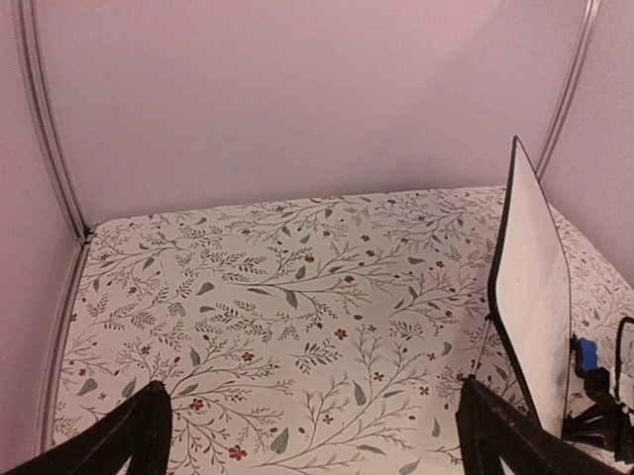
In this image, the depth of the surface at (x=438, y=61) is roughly 23 inches.
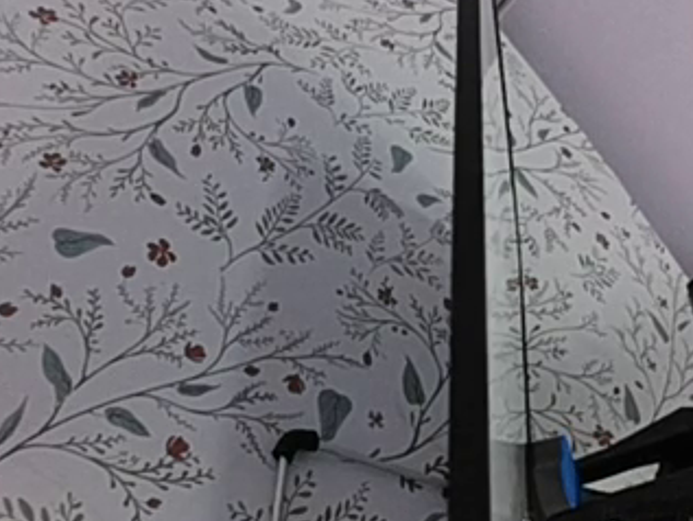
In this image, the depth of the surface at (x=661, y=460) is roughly 12 inches.
